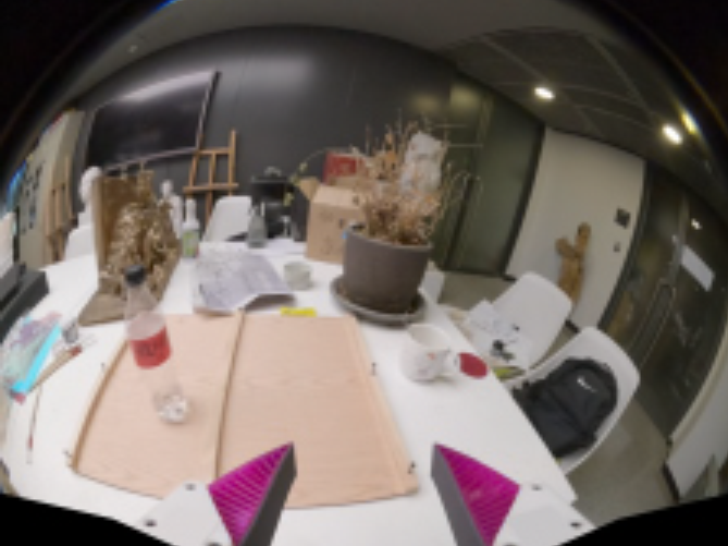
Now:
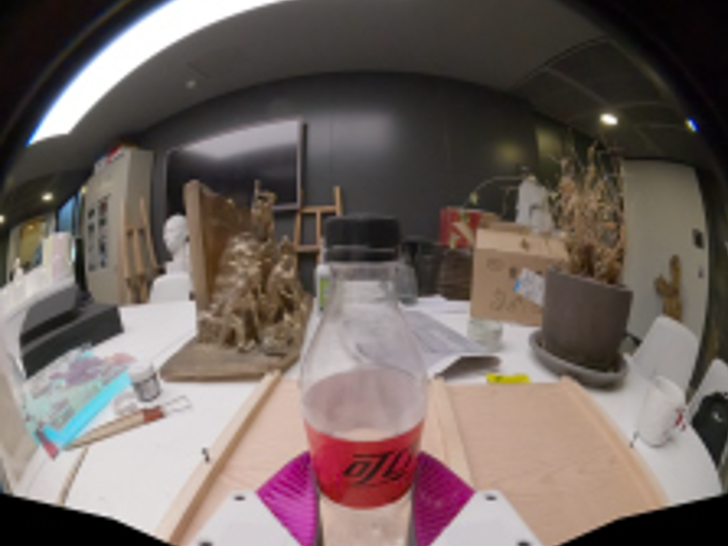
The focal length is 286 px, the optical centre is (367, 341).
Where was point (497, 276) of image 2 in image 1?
[328, 226]
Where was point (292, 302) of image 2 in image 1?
[162, 254]
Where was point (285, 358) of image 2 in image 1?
[150, 301]
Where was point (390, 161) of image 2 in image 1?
[289, 106]
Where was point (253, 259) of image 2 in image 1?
[134, 227]
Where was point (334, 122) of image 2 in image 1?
[246, 71]
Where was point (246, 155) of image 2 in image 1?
[160, 104]
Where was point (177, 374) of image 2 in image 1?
[88, 320]
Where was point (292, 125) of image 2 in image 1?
[205, 75]
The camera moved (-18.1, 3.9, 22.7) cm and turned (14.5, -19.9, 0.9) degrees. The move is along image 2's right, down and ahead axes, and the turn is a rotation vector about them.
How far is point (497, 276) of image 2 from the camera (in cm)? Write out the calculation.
Match in image 1: (328, 226)
Lens distortion: too large to triangulate
Estimated depth ~ 75.6 cm
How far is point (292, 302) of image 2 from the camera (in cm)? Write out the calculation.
Match in image 1: (162, 254)
Lens distortion: too large to triangulate
Estimated depth ~ 70.0 cm
